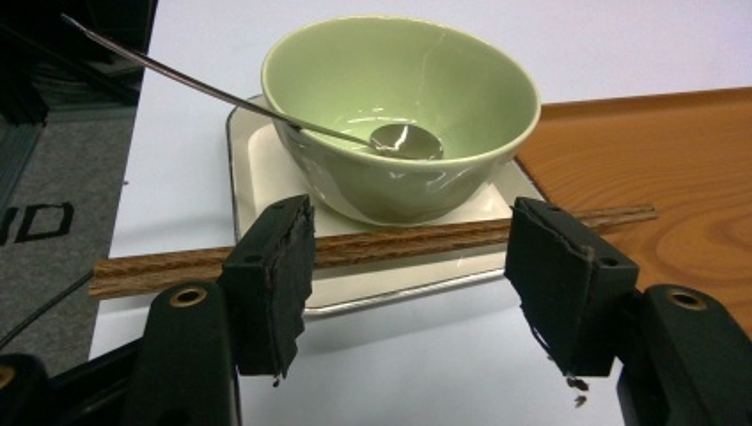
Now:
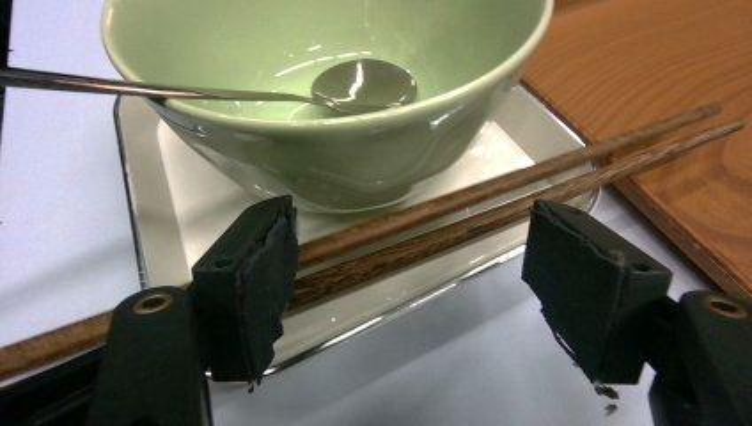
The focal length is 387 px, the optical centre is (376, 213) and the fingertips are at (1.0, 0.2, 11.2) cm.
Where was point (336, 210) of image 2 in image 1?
[373, 222]
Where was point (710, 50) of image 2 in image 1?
[665, 169]
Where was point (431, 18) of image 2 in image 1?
[463, 106]
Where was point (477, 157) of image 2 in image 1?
[477, 205]
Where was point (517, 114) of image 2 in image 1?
[510, 184]
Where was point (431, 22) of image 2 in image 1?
[462, 109]
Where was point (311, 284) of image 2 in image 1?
[345, 256]
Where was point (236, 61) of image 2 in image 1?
[324, 106]
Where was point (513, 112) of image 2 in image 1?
[508, 182]
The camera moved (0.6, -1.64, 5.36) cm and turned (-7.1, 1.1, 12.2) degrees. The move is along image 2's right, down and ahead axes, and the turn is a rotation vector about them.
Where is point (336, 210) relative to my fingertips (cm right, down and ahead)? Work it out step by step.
In image 1: (373, 222)
Lens distortion: small
Without the rotation = (373, 222) rotated by (7.1, -1.1, -12.2) degrees = (362, 175)
Shift in y = 175 − 210 = -35 px
Pixels from centre = 175 − 213 = -38 px
Depth = (focal length × move down − pixels from centre × move ahead) ÷ shift = (387 × (-1.64) − (-38) × 5.36) ÷ (-35) = (-634.68 − (-203.68)) ÷ (-35) = -431 ÷ (-35) = 12.3 cm
Right of the camera = (x − centre x) × depth ÷ focal length = (336 − 376) × 12.3 ÷ 387 = -1.3 cm
Down from the camera = (y − centre y) × depth ÷ focal length = (210 − 213) × 12.3 ÷ 387 = -0.1 cm
Offset = (right, down, depth) − fingertips = (-1.3, -0.1, 12.3) − (1.0, 0.2, 11.2) = (-2.3, -0.3, 1.1) cm
Between the fingers? maybe
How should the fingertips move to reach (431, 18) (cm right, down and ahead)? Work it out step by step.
In image 1: (463, 106)
Lens distortion: small
Without the rotation = (463, 106) rotated by (7.1, -1.1, -12.2) degrees = (428, 37)
Shift in y = 37 − 18 = 19 px
Pixels from centre = 37 − 213 = -176 px
Depth = (focal length × move down − pixels from centre × move ahead) ÷ shift = (387 × (-1.64) − (-176) × 5.36) ÷ 19 = (-634.68 − (-943.36)) ÷ 19 = 308.68 ÷ 19 = 16.2 cm
Right of the camera = (x − centre x) × depth ÷ focal length = (431 − 376) × 16.2 ÷ 387 = 2.3 cm
Down from the camera = (y − centre y) × depth ÷ focal length = (18 − 213) × 16.2 ÷ 387 = -8.2 cm
Offset = (right, down, depth) − fingertips = (2.3, -8.2, 16.2) − (1.0, 0.2, 11.2) = (1.3, -8.4, 5.0) cm
Between the fingers? no
